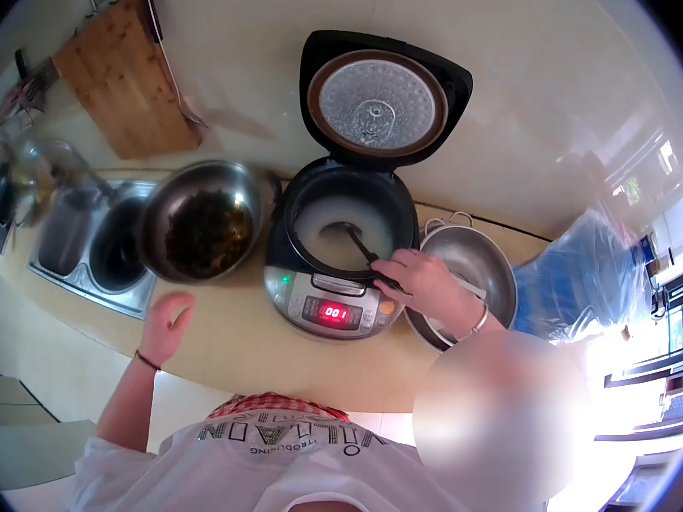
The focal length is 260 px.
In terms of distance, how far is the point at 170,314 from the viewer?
0.325 metres

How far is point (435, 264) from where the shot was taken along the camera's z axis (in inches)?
12.64

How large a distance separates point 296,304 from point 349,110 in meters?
0.335

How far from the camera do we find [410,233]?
0.469 m

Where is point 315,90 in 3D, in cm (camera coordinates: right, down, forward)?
(-4.0, -27.6, 37.4)

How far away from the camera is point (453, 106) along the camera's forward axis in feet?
1.135

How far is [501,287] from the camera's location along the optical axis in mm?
598

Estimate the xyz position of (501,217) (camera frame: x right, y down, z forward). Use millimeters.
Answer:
(517, -125, 732)

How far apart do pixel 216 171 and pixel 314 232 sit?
1.465 feet

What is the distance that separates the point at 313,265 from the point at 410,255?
156mm

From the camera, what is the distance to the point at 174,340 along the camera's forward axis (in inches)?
12.44

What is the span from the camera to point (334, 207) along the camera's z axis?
21.05 inches

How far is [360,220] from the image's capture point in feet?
1.811

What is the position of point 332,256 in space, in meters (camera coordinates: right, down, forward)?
(-0.019, 0.000, 0.544)

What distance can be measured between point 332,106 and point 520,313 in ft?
2.049

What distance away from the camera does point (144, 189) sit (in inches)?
23.17
